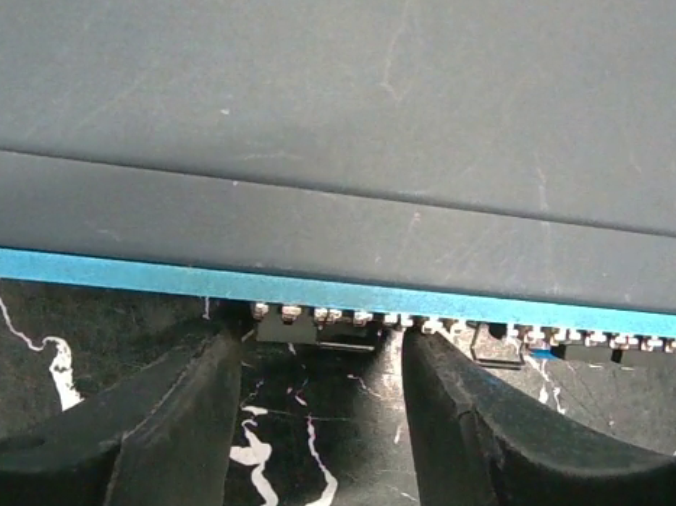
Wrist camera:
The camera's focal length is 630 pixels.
Operator: Guess how far the spot at <80, 295> is from the lens.
Robot: 143 millimetres
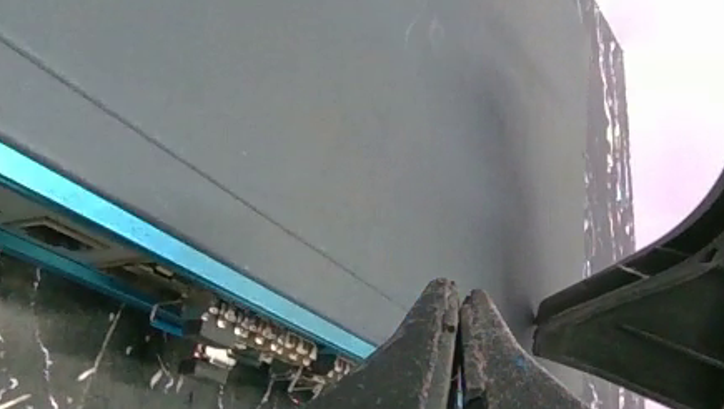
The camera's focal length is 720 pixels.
Operator: Guess how far the spot at <531, 351> is from the lens.
Robot: 322 millimetres
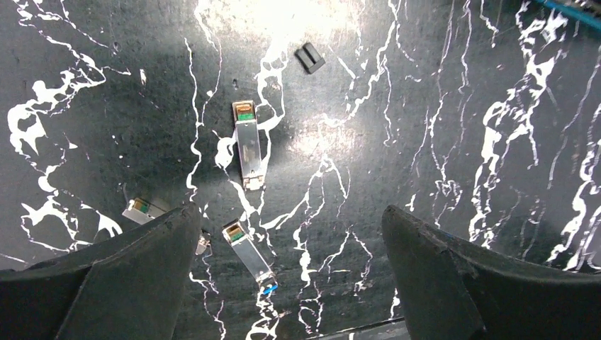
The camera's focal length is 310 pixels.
Operator: Guess how far the spot at <185, 87> is from the lens.
Robot: 178 millimetres
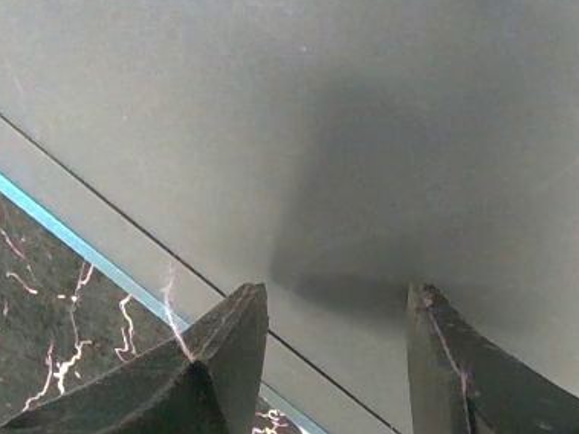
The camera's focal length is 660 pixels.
Operator: Guess how far the spot at <11, 298> is from the lens.
Robot: 265 millimetres
